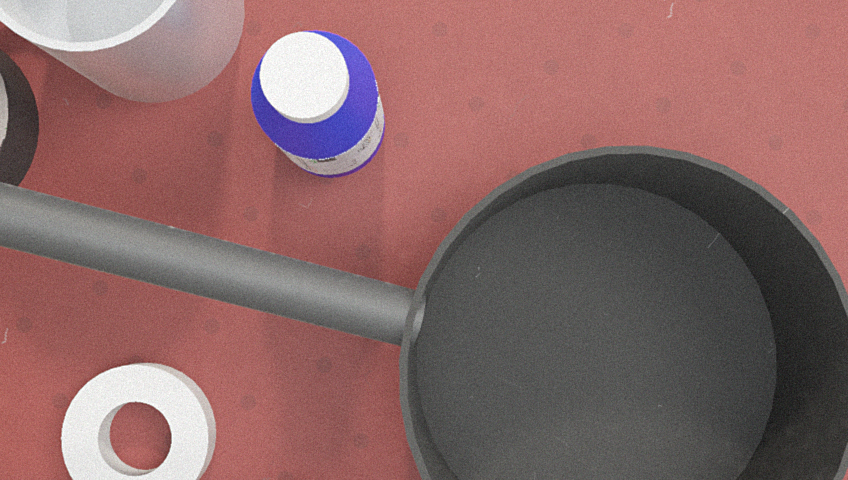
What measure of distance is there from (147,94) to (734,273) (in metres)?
0.27

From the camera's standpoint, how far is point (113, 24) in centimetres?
53.4

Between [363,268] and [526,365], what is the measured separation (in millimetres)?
84

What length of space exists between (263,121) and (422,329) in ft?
0.43

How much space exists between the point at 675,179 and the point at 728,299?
76mm

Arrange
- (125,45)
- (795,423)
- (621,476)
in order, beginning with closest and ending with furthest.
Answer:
1. (125,45)
2. (795,423)
3. (621,476)

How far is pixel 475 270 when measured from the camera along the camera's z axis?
20.77 inches

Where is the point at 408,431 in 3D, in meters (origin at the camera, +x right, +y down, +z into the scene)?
(-0.006, 0.070, 0.434)

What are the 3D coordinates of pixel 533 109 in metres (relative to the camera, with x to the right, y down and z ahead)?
(0.049, -0.059, 0.535)

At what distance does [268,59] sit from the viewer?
16.35 inches

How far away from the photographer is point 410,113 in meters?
0.54

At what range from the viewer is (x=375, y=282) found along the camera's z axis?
0.44m

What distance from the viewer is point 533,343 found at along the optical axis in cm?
52.6

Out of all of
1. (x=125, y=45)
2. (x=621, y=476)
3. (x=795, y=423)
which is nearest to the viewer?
(x=125, y=45)

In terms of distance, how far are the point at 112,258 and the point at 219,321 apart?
117 mm

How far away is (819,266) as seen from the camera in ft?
1.45

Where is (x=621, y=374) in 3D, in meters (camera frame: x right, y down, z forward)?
(0.087, 0.059, 0.525)

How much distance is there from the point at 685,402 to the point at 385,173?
16.7cm

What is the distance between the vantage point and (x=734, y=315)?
52.6 centimetres

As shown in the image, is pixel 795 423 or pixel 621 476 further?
pixel 621 476

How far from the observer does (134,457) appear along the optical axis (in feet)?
1.73
